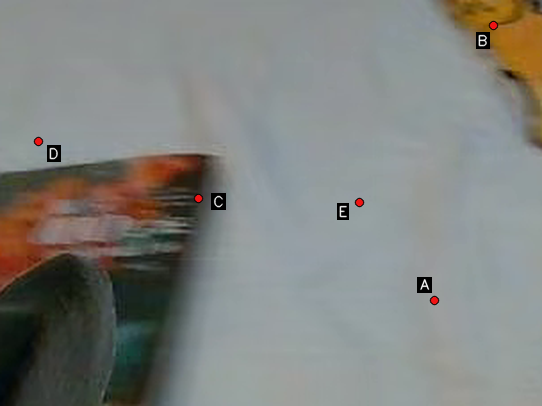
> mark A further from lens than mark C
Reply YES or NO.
NO.
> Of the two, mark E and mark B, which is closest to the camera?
mark E
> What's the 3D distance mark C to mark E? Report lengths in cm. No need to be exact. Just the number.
9
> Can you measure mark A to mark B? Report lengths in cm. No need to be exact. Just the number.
36
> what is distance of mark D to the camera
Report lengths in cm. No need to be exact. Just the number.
52
